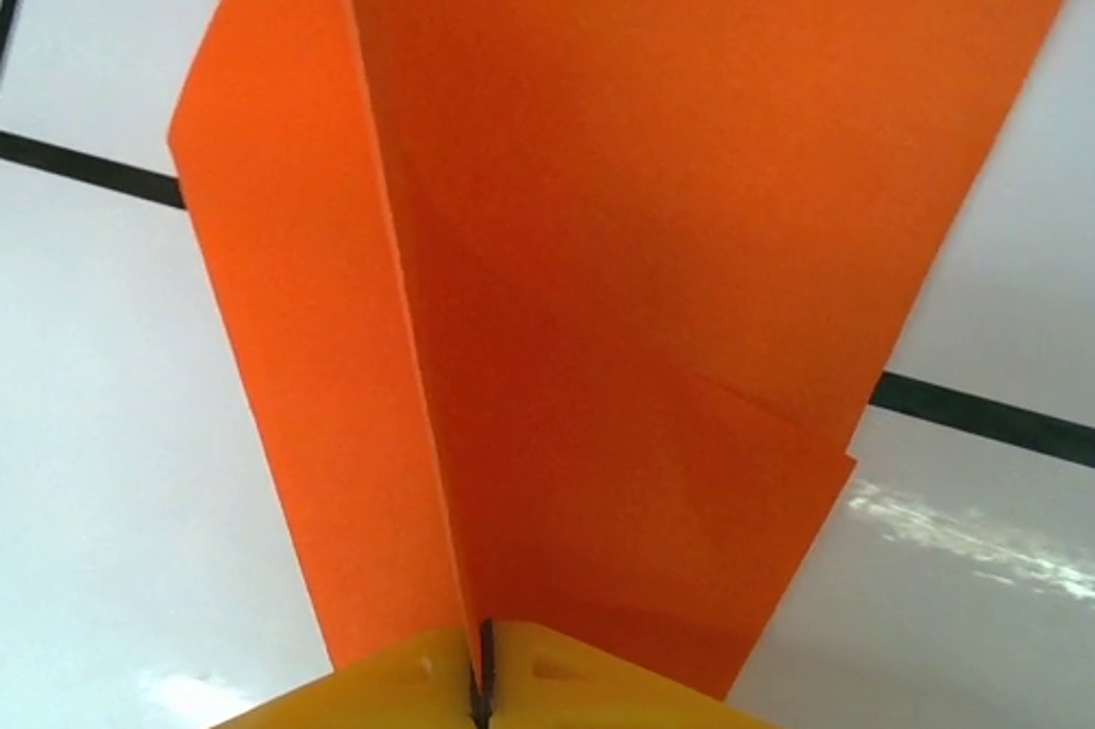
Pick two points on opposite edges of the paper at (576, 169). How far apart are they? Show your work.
Physical span ≈ 9.3 cm
Edge pixels: (221, 4), (904, 321)
Span in pixels = √((904 - 221)² + (321 - 4)²) = 753 px
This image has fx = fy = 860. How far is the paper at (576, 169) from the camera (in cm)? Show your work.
Depth = focal length · physical span / span in pixels = 860 · 9.3 / 753 = 10.6 cm
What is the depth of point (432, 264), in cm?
10.6
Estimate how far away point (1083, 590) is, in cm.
8.7
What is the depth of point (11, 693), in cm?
11.9
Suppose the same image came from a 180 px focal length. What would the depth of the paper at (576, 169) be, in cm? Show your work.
Depth = focal length · physical span / span in pixels = 180 · 9.3 / 753 = 2.2 cm
